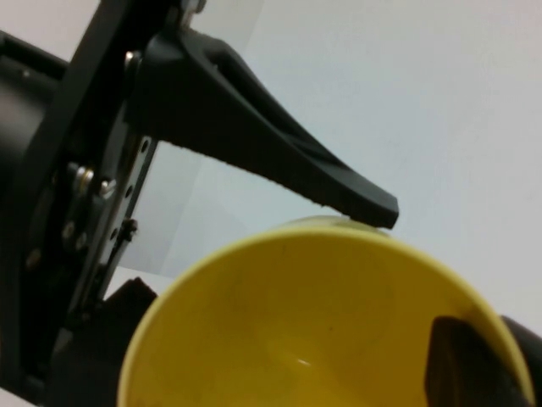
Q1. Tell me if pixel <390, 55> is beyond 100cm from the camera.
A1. no

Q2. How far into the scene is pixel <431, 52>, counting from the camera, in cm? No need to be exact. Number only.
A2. 63

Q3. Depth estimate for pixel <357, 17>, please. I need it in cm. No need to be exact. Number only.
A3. 66

